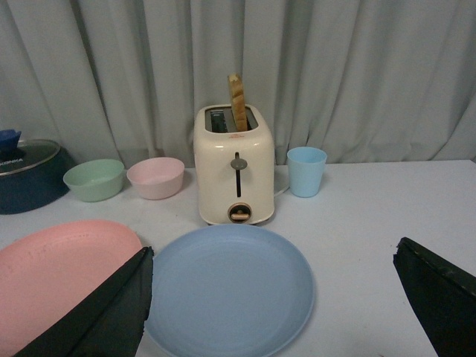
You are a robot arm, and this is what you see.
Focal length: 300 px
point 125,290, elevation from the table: 26.5cm
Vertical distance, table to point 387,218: 0.0cm
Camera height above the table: 32.8cm
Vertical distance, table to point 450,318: 25.7cm
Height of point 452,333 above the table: 25.3cm
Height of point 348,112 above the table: 13.9cm
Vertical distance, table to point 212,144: 16.0cm
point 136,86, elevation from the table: 21.0cm
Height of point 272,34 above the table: 29.7cm
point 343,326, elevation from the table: 0.0cm
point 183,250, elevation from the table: 1.5cm
